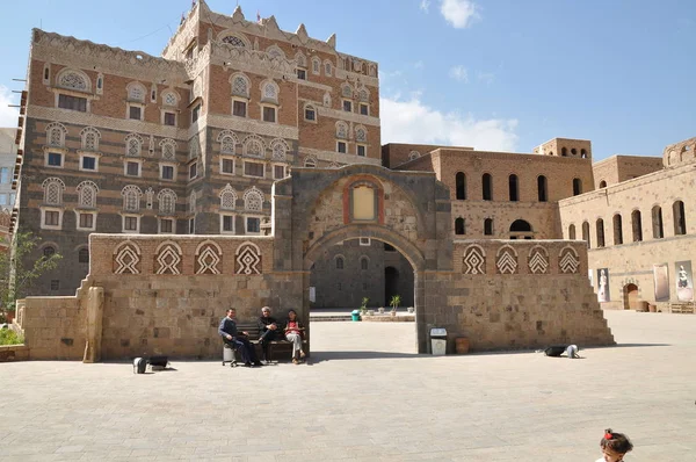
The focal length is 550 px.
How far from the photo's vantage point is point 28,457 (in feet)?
19.0

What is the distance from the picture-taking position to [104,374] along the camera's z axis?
11234mm

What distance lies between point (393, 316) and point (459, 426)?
75.3 feet

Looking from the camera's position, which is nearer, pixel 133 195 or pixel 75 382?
pixel 75 382

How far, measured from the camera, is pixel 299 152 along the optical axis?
4153cm

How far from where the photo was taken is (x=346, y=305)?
4200cm

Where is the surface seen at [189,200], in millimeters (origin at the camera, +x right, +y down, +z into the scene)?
(-10611, -2060, 36844)

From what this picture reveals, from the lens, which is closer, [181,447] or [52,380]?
[181,447]

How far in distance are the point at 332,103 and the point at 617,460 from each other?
139 ft

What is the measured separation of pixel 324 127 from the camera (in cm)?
4341

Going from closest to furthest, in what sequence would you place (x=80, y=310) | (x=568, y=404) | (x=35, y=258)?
(x=568, y=404), (x=80, y=310), (x=35, y=258)

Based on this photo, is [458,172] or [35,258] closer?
[35,258]

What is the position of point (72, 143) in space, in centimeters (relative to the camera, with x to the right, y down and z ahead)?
(-1682, -535, 3356)

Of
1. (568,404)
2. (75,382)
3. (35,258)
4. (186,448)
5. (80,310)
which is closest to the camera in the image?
(186,448)

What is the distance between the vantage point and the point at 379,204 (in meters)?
15.4

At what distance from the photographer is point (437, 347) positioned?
14.9m

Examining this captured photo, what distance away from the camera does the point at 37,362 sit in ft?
42.0

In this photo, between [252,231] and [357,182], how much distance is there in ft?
73.3

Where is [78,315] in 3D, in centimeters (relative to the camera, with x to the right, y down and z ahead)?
(-653, 204, 1331)

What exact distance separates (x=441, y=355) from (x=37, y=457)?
1078 cm

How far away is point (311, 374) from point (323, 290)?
29.8 m

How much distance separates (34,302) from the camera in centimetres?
1309

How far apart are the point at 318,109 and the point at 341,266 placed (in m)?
12.5
